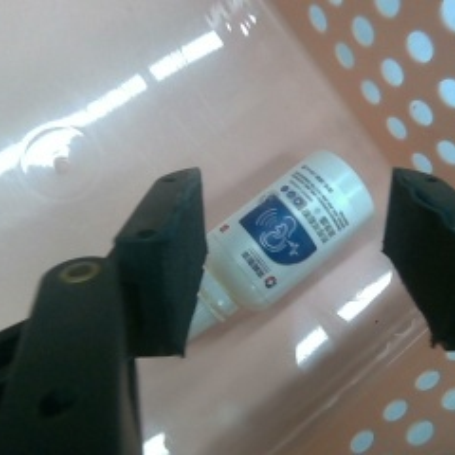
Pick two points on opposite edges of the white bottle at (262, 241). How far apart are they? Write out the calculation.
Actual size ≈ 3.2 cm
Endpoints: (237, 210), (295, 283)
Size in the image = √((295 - 237)² + (283 - 210)²) = 93 px
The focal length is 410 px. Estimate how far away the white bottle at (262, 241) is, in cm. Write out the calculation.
Depth = focal length × actual size / size in the image = 410 × 3.2 / 93 = 14.1 cm
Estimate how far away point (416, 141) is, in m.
0.137
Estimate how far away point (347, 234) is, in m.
0.144
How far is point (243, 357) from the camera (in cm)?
15.3
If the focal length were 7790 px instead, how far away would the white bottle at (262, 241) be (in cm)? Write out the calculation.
Depth = focal length × actual size / size in the image = 7790 × 3.2 / 93 = 268.0 cm
